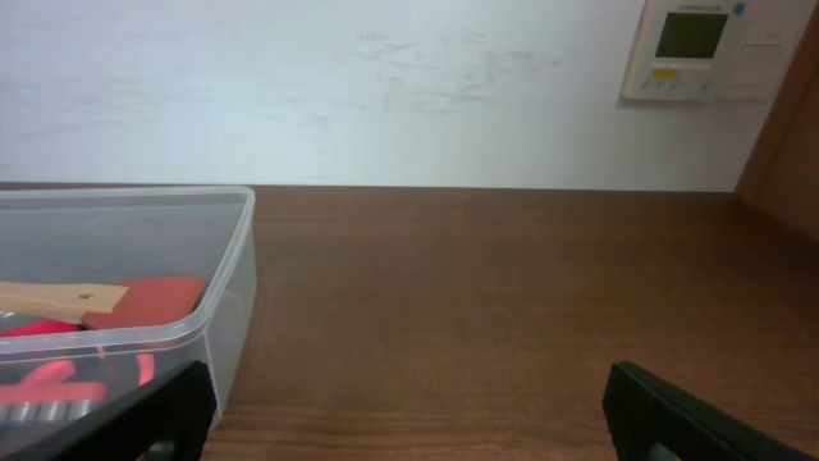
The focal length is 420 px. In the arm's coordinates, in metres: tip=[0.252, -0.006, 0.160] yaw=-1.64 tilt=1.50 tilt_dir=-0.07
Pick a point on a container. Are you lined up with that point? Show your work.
Container: pixel (97, 236)
Where the gripper would land if lowered straight down: below the image
Error right in the image ≈ -0.269 m
Error up in the image ≈ 0.244 m
Image right, in the arm's axes = (cos(yaw), sin(yaw)) = (cos(-1.64), sin(-1.64)) = (-0.069, -0.998)
Image up, in the arm's axes = (-sin(yaw), cos(yaw)) = (0.998, -0.069)
Move = error right × image right + error up × image up = -0.269 × (-0.069, -0.998) + 0.244 × (0.998, -0.069) = (0.262, 0.252) m
New position = tip + move = (0.252, -0.006) + (0.262, 0.252) = (0.514, 0.246) m
Length of the move = √(0.262² + 0.252²) = 0.364 m
Lined up (within 0.02 m)? 0.364 ≥ 0.02, so no
